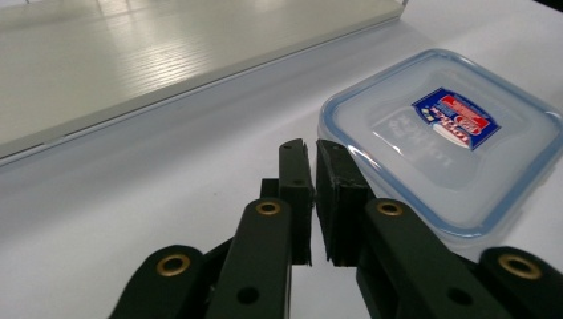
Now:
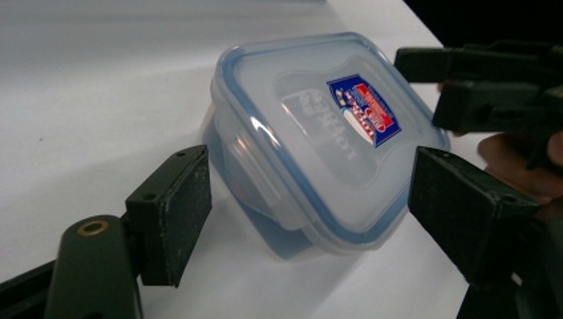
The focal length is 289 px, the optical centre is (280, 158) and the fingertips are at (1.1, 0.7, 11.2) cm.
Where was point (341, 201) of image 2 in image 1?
[446, 203]
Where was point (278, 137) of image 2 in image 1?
[377, 161]
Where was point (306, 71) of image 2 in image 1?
[390, 100]
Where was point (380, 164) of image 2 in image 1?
[480, 164]
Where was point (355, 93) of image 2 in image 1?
[441, 106]
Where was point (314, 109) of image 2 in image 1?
[404, 131]
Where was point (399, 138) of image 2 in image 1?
[498, 136]
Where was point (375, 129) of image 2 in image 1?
[469, 134]
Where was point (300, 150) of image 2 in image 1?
[399, 168]
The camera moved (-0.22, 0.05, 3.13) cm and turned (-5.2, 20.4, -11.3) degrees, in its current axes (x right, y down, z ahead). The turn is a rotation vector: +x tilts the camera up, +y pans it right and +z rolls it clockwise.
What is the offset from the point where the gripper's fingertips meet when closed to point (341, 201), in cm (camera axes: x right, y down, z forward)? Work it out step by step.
In image 1: (446, 203)
Lens distortion: small, but the point shifts too little to triangulate reliably
Depth ~ 9.4 cm
Right of the camera = (x - centre x) * depth / focal length = (341 - 280) * 9.4 / 289 = 2.0 cm
Down from the camera = (y - centre y) * depth / focal length = (201 - 158) * 9.4 / 289 = 1.4 cm
Offset = (right, down, depth) - fingertips = (2.0, 1.4, 9.4) - (1.1, 0.7, 11.2) = (0.9, 0.7, -1.8) cm
Between the fingers? yes
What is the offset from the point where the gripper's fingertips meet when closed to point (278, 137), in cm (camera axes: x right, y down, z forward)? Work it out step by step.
In image 1: (377, 161)
Lens distortion: small
With the camera's turn undone = (377, 161) rotated by (5.2, -20.4, 11.3) degrees = (272, 143)
Disparity in x = 272 - 278 = -6 px, too small to triangulate
Depth ~ 9.4 cm
Right of the camera = (x - centre x) * depth / focal length = (278 - 280) * 9.4 / 289 = -0.1 cm
Down from the camera = (y - centre y) * depth / focal length = (137 - 158) * 9.4 / 289 = -0.7 cm
Offset = (right, down, depth) - fingertips = (-0.1, -0.7, 9.4) - (1.1, 0.7, 11.2) = (-1.2, -1.4, -1.8) cm
Between the fingers? no
